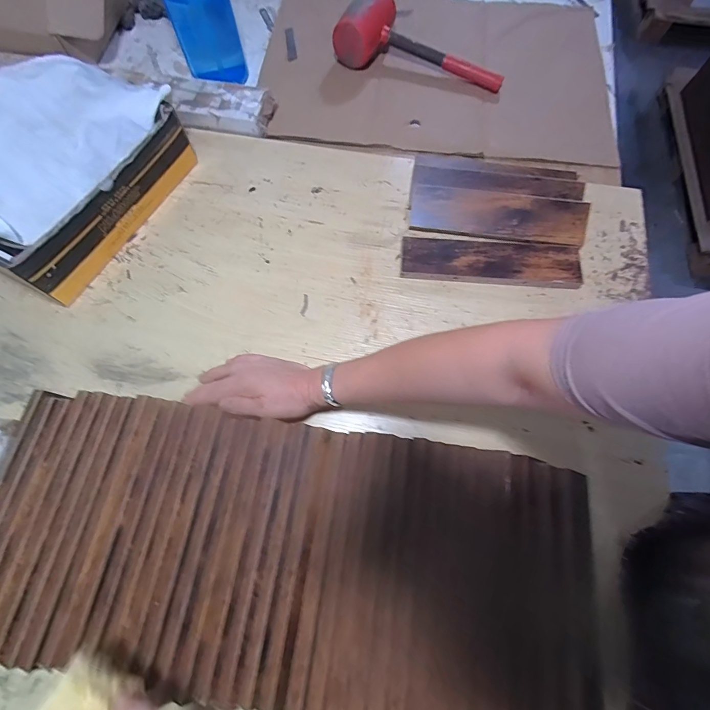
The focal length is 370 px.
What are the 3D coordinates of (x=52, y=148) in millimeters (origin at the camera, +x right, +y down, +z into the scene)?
(-403, -275, 492)

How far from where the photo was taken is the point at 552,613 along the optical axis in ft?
1.166

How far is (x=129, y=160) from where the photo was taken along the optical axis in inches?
19.08

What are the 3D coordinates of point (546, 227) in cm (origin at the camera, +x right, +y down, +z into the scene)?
(27.0, -17.9, 52.1)

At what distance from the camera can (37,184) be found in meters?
0.484

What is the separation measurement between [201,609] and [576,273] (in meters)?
0.589

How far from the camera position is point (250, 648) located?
0.335 meters

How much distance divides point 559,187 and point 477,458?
410 mm

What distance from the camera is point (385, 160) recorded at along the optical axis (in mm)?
607

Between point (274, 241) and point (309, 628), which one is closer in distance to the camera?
point (309, 628)

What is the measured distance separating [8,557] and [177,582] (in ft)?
0.539

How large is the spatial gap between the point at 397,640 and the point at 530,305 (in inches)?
16.57

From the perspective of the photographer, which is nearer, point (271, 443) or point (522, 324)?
point (522, 324)

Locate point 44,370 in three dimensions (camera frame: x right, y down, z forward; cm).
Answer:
(-40.4, 2.0, 48.0)

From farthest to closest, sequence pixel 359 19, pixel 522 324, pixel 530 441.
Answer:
1. pixel 359 19
2. pixel 530 441
3. pixel 522 324

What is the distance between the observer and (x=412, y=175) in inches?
23.02

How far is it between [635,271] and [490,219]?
21.6cm

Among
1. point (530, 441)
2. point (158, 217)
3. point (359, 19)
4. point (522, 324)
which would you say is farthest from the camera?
point (359, 19)

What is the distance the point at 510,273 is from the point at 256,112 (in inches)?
19.13

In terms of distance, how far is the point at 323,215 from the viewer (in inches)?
22.32

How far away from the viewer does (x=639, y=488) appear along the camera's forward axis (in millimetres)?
401

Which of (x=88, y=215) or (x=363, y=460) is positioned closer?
(x=363, y=460)

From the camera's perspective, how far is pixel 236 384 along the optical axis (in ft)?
1.385
